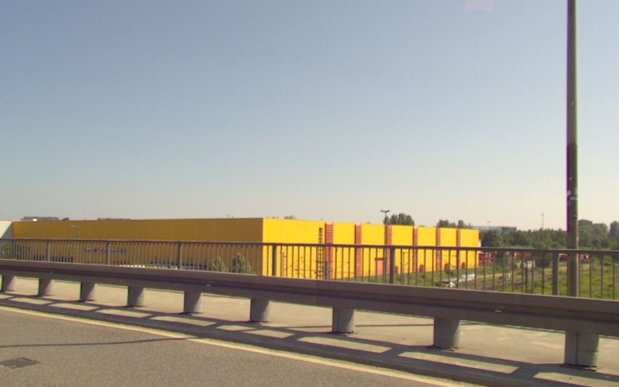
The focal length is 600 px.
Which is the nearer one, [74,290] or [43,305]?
[43,305]

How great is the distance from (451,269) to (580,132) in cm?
260

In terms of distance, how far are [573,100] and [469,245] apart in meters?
2.42

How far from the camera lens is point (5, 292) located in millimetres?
11600

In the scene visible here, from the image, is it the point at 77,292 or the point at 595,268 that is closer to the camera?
the point at 595,268

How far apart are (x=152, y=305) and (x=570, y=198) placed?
6.52 metres

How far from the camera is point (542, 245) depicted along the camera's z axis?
850 cm

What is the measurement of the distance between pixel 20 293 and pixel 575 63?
412 inches

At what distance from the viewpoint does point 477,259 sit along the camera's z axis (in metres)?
9.12

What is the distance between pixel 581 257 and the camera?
27.4 ft

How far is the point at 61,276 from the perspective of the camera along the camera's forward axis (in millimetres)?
10149

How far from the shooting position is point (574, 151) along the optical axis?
8.68 meters

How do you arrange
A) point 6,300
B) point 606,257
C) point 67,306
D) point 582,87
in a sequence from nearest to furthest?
point 606,257 < point 582,87 < point 67,306 < point 6,300

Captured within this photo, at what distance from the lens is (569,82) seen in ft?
28.8

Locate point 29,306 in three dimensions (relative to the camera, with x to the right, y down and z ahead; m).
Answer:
(-4.83, 1.90, 9.98)

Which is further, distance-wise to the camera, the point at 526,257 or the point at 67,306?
the point at 67,306

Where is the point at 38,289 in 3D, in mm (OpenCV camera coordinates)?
(-5831, 2012, 12509)

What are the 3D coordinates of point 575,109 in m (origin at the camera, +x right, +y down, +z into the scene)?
(3.68, -1.13, 8.79)

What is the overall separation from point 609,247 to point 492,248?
150cm

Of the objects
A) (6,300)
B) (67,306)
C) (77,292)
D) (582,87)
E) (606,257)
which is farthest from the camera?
(77,292)

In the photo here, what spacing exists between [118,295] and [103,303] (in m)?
1.27

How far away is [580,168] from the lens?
28.5 ft

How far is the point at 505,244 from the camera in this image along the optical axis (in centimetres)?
886
